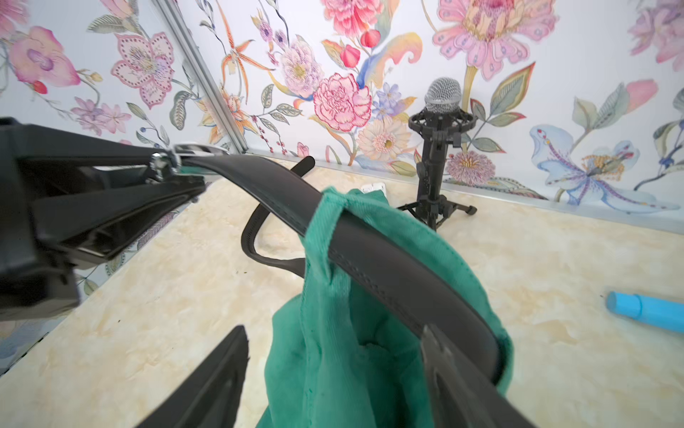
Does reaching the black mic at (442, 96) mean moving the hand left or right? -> Right, as far as I can tell.
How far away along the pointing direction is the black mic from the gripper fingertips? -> The black mic is 311 mm ahead.
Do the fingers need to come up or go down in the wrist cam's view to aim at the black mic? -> Up from the camera's view.
